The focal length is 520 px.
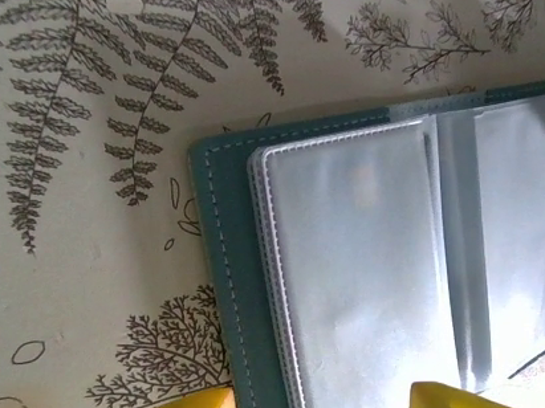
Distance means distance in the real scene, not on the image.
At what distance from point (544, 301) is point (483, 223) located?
49 mm

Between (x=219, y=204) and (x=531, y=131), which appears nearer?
(x=219, y=204)

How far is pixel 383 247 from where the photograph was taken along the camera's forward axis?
0.452 ft

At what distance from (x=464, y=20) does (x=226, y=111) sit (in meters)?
0.089

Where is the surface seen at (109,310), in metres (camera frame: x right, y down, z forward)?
(-0.035, 0.023, 0.115)

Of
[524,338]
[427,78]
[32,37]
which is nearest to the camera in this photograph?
[32,37]

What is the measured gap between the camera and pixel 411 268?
144 mm

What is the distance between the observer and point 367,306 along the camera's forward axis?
5.39 inches

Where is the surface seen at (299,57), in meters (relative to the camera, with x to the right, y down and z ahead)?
(0.007, -0.037, 0.133)

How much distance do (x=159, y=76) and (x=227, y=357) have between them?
0.222 ft

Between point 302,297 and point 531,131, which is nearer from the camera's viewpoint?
point 302,297

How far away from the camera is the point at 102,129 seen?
0.112 meters

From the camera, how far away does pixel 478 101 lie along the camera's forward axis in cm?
16.0

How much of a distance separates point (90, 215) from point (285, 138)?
0.047m

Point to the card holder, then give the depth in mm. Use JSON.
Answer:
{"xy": [402, 288], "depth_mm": 143}

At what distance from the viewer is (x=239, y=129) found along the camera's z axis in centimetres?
12.7

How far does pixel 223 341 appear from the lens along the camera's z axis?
0.128 meters

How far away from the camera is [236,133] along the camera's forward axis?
0.122 metres
